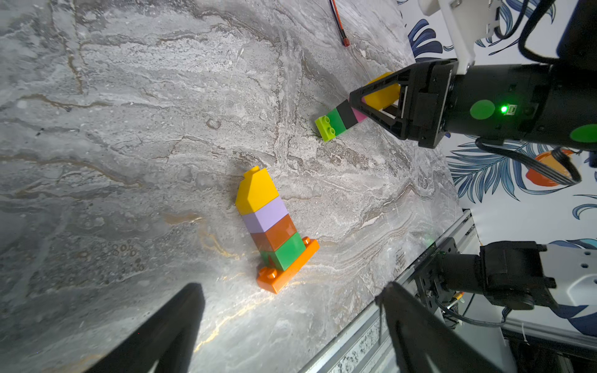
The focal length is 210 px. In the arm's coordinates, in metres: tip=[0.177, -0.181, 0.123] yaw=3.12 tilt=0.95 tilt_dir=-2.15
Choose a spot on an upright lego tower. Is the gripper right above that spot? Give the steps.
Upright lego tower: at (267, 226)
Where the gripper would land: (216, 270)
Offset right in the picture: about 0.033 m
Offset up in the picture: about 0.036 m
Picture right, in the arm's axes = (cos(yaw), sin(yaw)) = (cos(3.12), sin(3.12)) = (-1.000, 0.022)
Picture up, in the arm's axes = (-sin(yaw), cos(yaw)) = (-0.022, -1.000)
Move = offset right * picture right + offset up * picture up = 0.033 * (-1.000, 0.022) + 0.036 * (-0.022, -1.000) = (-0.034, -0.035) m
New position = tip + move = (0.177, -0.181) + (-0.034, -0.035) = (0.143, -0.216) m
Distance to move = sqrt((-0.034)^2 + (-0.035)^2) = 0.049 m
Lined up (within 0.02 m)? 0.049 >= 0.02, so no
